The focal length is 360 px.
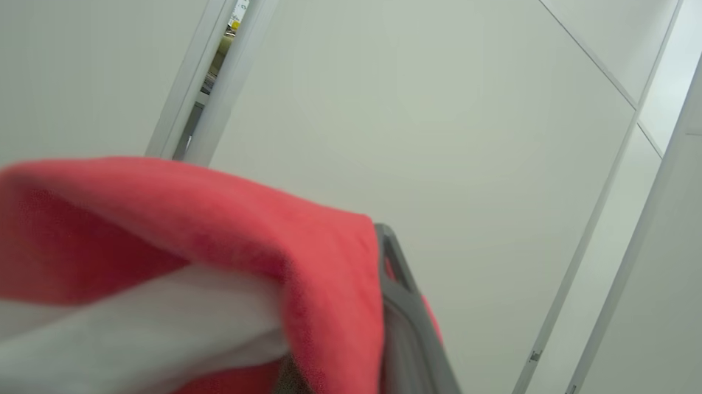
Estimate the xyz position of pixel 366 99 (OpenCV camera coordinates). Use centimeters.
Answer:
(2.5, -16.6, 62.3)

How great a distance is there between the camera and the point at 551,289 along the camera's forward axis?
100.0 centimetres

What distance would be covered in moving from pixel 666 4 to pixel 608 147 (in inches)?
16.53

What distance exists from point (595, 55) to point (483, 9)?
1.230 feet

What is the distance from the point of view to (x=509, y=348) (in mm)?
946

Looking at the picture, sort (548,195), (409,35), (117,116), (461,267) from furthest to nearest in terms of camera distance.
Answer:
1. (548,195)
2. (461,267)
3. (409,35)
4. (117,116)

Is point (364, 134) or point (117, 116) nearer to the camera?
point (117, 116)

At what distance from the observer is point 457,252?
2.637 feet

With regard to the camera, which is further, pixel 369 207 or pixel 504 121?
pixel 504 121

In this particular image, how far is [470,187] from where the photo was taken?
0.79 metres

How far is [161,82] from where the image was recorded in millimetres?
481

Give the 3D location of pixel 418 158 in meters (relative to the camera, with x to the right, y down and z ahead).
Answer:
(0.131, -0.075, 0.703)

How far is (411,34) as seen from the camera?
63.3 cm

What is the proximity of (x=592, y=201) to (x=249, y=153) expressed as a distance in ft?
3.30

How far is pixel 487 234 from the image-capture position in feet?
2.76

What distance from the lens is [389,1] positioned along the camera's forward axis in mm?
603

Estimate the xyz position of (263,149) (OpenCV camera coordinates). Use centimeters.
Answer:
(-13.3, -7.2, 55.8)

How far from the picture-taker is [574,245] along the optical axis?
3.365 feet

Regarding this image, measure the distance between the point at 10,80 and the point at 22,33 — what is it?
5.4cm

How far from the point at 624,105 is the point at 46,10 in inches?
50.80

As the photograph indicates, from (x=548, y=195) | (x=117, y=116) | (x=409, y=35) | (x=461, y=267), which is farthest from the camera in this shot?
(x=548, y=195)

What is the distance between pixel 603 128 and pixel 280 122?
3.084 ft

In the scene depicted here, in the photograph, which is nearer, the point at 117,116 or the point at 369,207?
the point at 117,116
